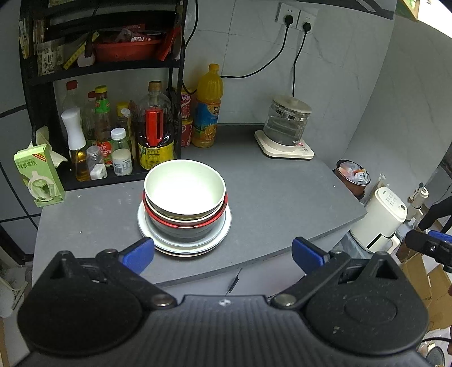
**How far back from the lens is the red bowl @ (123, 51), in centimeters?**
35.2 cm

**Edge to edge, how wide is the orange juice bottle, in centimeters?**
6.6 cm

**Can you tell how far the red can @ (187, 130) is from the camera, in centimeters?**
65.6 cm

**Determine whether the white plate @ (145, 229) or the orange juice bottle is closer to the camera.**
the white plate

